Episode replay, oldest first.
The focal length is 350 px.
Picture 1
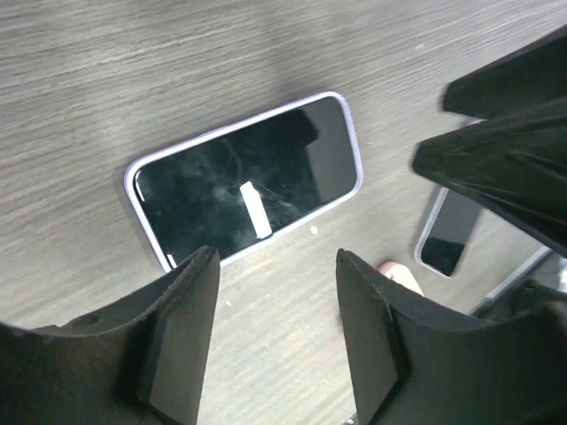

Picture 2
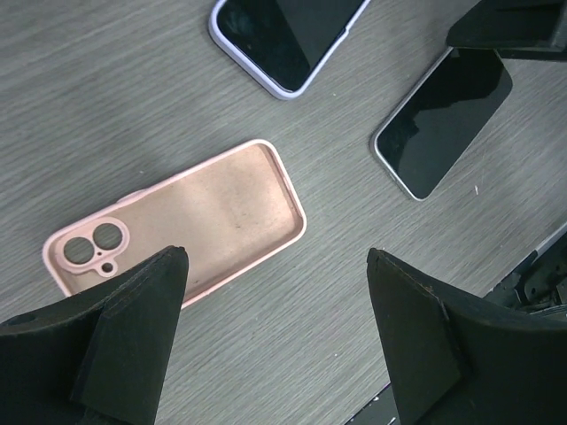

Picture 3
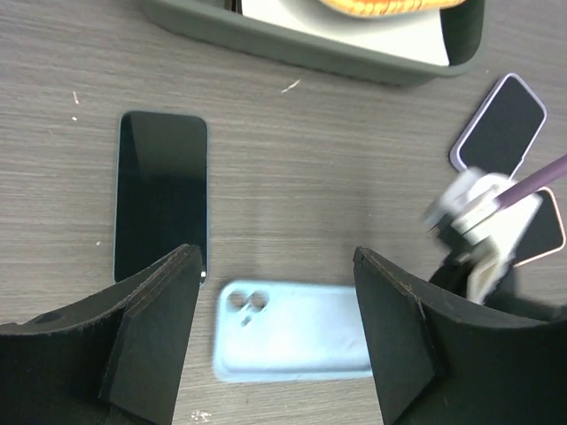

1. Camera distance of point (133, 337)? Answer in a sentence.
Point (133, 337) sits about 8.3 centimetres away.
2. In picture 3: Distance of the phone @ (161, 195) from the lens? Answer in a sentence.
It's about 27.7 centimetres away.
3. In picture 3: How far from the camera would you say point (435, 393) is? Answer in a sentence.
Its depth is about 7.4 centimetres.
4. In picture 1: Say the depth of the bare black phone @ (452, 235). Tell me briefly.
Estimated at 33.6 centimetres.
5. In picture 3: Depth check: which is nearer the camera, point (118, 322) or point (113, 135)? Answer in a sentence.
That would be point (118, 322).
